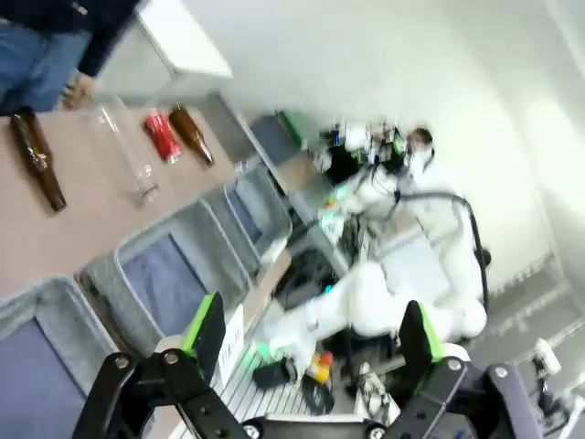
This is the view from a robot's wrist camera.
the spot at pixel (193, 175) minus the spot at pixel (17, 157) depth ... 0.44m.
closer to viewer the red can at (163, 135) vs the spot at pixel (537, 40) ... The red can at (163, 135).
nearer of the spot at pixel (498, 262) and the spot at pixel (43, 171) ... The spot at pixel (43, 171).
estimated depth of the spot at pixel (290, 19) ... 2.29m.
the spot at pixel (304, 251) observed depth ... 2.01m.
